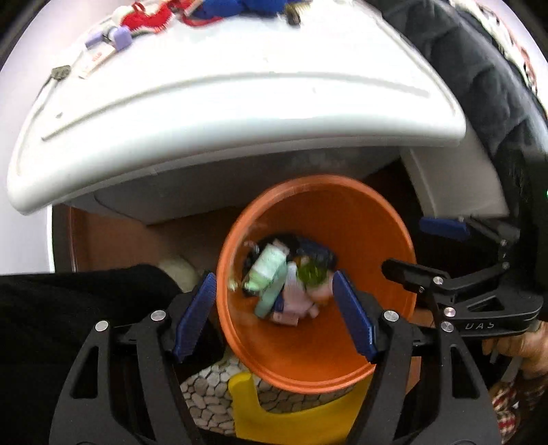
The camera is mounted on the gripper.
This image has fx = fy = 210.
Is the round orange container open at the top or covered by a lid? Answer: Open at the top
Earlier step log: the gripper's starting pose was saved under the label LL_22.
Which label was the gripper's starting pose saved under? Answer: The gripper's starting pose was saved under the label LL_22.
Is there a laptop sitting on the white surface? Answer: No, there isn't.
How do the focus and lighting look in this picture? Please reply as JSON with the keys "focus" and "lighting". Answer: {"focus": "slightly soft", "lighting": "bright on the white surface, dimmer underneath it"}
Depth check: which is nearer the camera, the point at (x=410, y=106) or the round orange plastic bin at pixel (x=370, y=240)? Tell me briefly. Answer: The point at (x=410, y=106) is the nearer one.
